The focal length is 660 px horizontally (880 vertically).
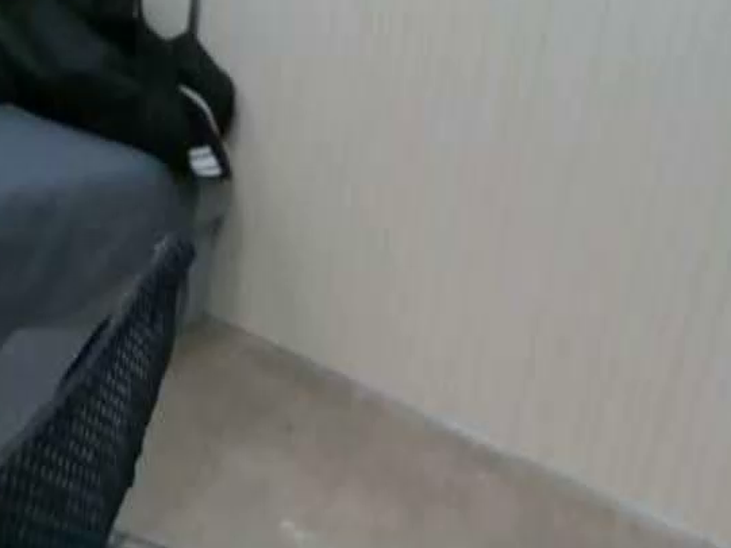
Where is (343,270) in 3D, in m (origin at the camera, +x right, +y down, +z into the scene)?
(-0.038, -0.002, 1.277)

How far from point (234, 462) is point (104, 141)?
43.0cm

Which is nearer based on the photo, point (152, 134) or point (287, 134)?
point (152, 134)

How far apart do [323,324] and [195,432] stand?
1.081 feet

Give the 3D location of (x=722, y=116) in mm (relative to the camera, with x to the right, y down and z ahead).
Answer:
(572, -189, 1013)

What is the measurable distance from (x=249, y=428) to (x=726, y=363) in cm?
80.2

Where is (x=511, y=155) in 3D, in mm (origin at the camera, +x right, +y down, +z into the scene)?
(255, -153, 1139)

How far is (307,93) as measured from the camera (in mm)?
1251

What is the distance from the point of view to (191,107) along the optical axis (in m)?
1.200

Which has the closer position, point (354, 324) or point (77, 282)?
point (77, 282)

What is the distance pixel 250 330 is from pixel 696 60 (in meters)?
0.904

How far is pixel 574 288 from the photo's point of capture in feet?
3.716

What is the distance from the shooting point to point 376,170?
4.027 feet

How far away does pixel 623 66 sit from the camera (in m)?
1.055

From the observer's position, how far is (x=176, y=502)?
0.919m

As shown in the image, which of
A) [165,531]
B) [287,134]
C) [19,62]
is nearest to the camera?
[165,531]

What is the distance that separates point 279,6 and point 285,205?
0.914 feet

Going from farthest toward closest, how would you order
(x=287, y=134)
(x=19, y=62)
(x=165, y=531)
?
(x=287, y=134) > (x=19, y=62) > (x=165, y=531)

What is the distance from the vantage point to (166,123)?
3.643 feet

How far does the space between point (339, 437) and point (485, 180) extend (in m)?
0.422

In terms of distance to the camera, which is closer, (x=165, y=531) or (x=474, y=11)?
(x=165, y=531)

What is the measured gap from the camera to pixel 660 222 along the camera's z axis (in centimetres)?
106.9

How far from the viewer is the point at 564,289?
1.140 meters
